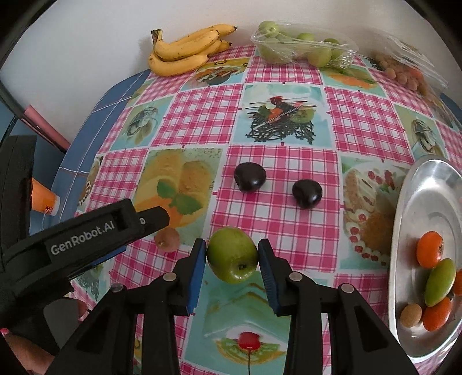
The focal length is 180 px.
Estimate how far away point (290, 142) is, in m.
0.177
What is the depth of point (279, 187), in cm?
16.4
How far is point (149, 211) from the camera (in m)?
0.128
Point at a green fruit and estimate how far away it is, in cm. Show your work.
Pixel: (232, 258)
Opposite edges: (210, 268), (253, 241)
Span in the image = √((253 − 210)² + (268 − 241)²) = 51 px
Actual span ≈ 3.2 cm
Distance from the camera = focal length × actual span ÷ span in the image = 180 × 3.2 ÷ 51 = 11.3 cm
